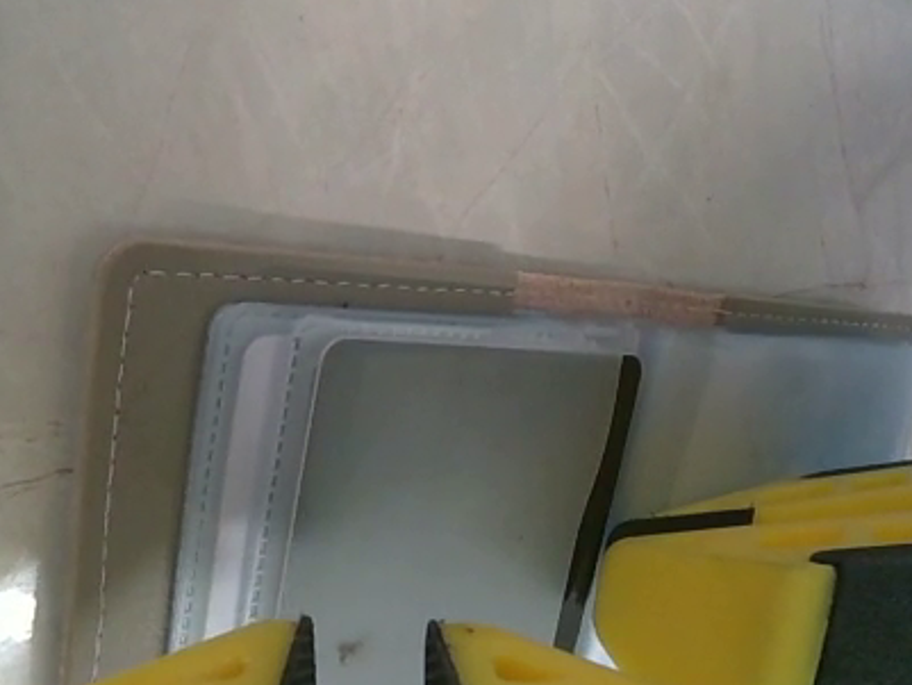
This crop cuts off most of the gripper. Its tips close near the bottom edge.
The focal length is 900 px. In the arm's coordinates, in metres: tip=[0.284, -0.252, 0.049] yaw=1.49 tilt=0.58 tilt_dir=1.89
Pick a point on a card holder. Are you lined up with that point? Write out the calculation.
Card holder: at (424, 442)
Spot straight below the gripper: (276, 575)
Gap right in the image ~ 0.021 m
Gap up in the image ~ 0.014 m
Image right, in the arm's axes = (cos(yaw), sin(yaw)) = (cos(1.49), sin(1.49)) = (0.081, 0.997)
Image up, in the arm's axes = (-sin(yaw), cos(yaw)) = (-0.997, 0.081)
Move = gap right * image right + gap up * image up = 0.021 * (0.081, 0.997) + 0.014 * (-0.997, 0.081) = (-0.012, 0.022) m
Target = tip + move = (0.284, -0.252) + (-0.012, 0.022) = (0.272, -0.230) m
Length of the move = sqrt((-0.012)**2 + 0.022**2) = 0.025 m
Lined up (within 0.02 m)? 0.025 >= 0.02, so no
